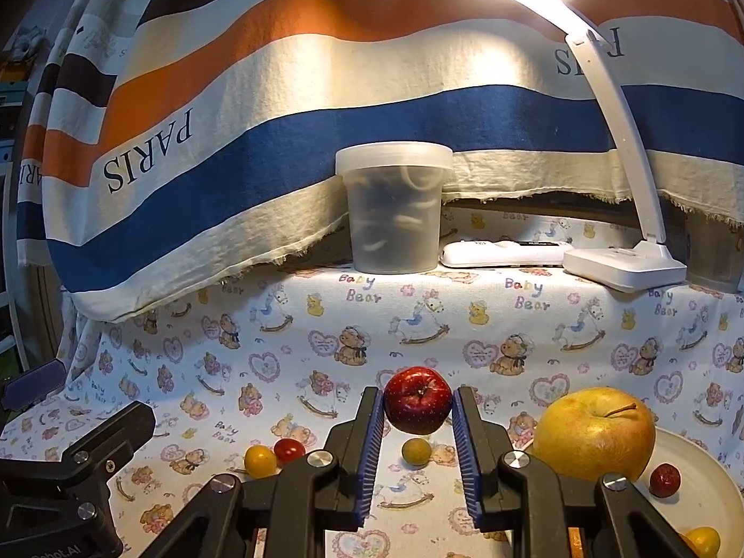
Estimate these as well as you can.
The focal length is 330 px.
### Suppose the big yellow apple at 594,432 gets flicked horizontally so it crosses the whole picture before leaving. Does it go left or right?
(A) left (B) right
A

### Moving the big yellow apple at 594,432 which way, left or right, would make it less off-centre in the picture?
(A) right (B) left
B

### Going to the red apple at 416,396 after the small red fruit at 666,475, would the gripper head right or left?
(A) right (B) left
B

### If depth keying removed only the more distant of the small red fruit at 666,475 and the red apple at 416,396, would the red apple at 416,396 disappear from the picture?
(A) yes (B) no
B

